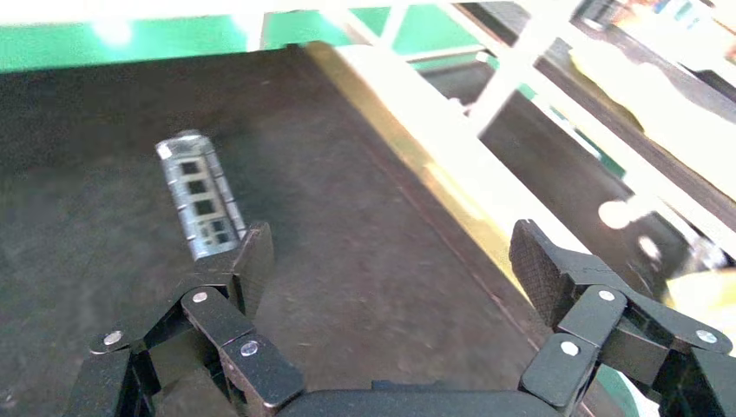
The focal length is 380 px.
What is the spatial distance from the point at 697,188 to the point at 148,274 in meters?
0.892

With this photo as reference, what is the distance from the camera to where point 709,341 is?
0.088m

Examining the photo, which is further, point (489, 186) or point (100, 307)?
point (489, 186)

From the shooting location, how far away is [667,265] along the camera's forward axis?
1177mm

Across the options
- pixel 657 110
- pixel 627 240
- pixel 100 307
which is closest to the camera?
pixel 100 307

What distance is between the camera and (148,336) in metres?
0.094

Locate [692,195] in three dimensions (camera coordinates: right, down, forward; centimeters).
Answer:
(60.4, -3.4, 69.8)

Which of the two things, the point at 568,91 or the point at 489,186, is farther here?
the point at 568,91

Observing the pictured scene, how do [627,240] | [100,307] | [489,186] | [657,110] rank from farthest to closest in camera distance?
[627,240]
[657,110]
[489,186]
[100,307]

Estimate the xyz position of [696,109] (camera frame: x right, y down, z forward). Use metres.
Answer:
(0.655, -0.208, 0.748)

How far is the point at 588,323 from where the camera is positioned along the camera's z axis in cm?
9.3

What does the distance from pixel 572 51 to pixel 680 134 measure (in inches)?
11.39

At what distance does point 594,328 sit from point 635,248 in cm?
134.8

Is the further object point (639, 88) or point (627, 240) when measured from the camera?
point (627, 240)

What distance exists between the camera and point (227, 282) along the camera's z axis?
0.373 ft

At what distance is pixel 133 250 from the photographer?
0.288 m

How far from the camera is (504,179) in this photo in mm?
502

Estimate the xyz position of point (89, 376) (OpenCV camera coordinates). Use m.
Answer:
(-0.060, 0.035, 0.080)

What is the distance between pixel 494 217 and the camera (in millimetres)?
447

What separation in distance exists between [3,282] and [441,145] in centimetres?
43.2

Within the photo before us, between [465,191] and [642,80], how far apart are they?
61.6cm

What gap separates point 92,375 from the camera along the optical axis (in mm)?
81

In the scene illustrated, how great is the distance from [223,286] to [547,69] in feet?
2.926
